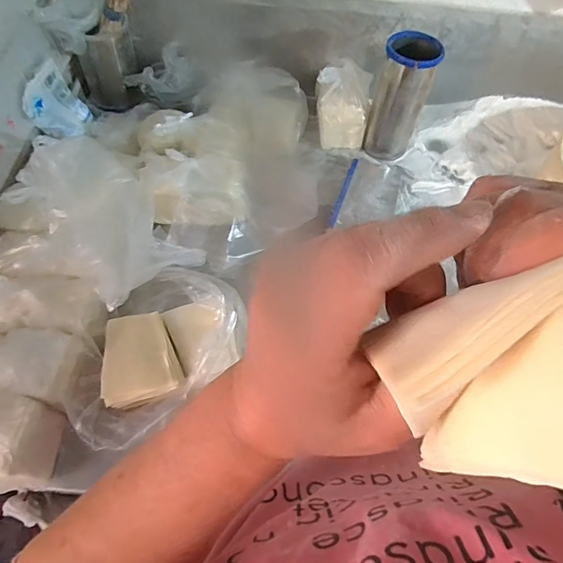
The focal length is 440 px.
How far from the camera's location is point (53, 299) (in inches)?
21.52

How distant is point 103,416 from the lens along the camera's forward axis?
528mm

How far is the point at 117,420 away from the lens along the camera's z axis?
0.533m

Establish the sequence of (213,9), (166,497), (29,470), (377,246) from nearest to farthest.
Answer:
(377,246)
(166,497)
(29,470)
(213,9)

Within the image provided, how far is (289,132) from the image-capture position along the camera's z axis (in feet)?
2.691

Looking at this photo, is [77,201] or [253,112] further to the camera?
[253,112]

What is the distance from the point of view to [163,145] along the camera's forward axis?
71.9 centimetres

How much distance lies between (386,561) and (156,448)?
115mm

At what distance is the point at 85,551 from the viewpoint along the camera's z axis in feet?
0.698

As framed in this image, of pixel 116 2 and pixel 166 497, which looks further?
pixel 116 2

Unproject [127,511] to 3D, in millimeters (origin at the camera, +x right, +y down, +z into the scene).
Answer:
(-74, 111, 213)

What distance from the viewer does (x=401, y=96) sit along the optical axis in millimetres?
760

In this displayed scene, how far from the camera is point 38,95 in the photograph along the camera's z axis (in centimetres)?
72.8

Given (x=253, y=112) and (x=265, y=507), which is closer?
(x=265, y=507)

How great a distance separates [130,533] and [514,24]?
38.18 inches

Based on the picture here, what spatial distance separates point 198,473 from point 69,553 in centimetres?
7.7

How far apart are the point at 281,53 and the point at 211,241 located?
43.3cm

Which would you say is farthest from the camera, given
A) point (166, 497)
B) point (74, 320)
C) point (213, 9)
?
point (213, 9)

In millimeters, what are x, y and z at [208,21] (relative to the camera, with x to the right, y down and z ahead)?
(-137, -485, 825)

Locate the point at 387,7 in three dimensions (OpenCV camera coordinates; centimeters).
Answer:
(19.0, -48.9, 79.0)

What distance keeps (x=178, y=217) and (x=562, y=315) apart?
0.627 m

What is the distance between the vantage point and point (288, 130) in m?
0.818

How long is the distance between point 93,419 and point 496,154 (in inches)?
33.07
